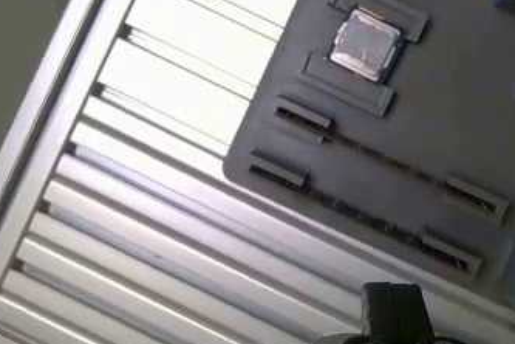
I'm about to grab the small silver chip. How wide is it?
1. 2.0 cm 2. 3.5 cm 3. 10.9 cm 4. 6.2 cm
2
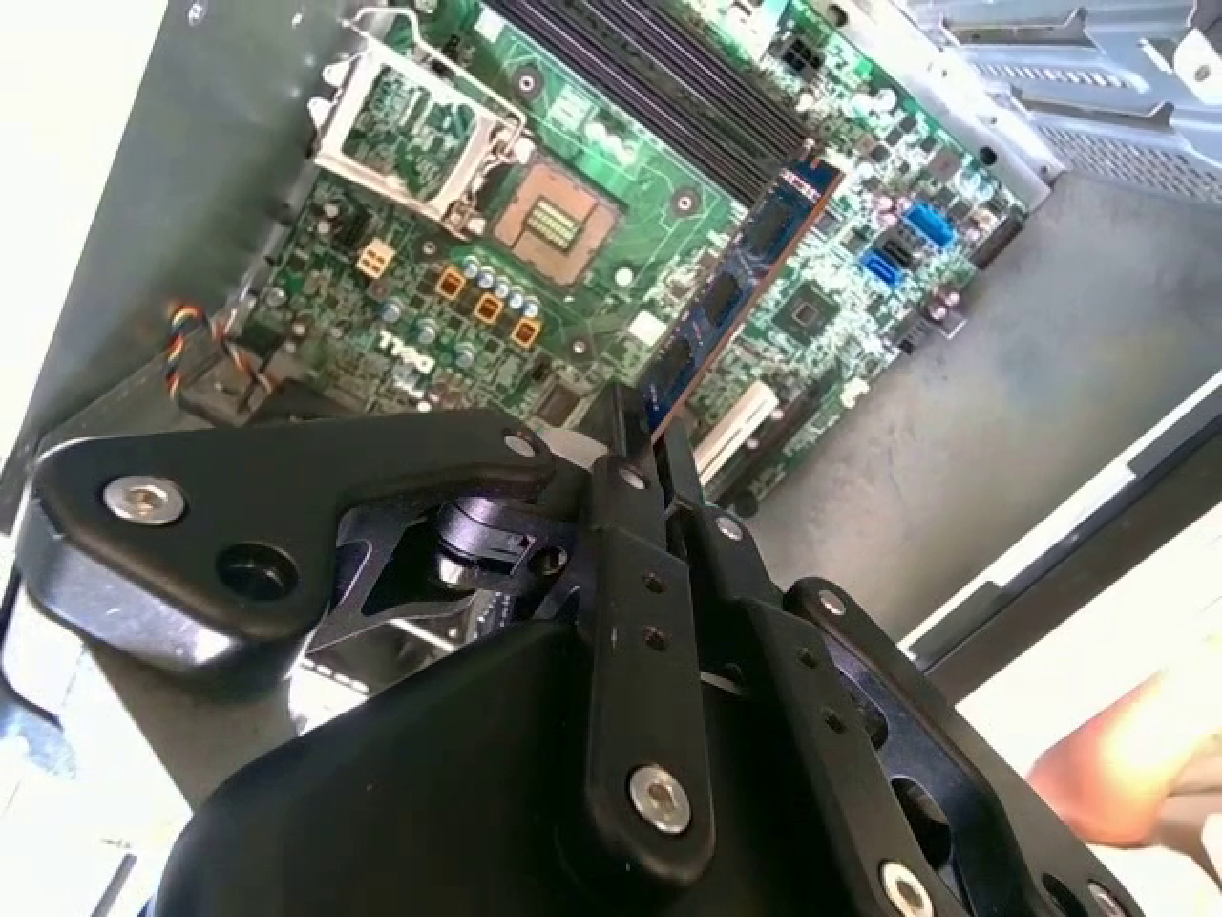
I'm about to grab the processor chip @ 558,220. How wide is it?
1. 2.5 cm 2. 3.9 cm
2
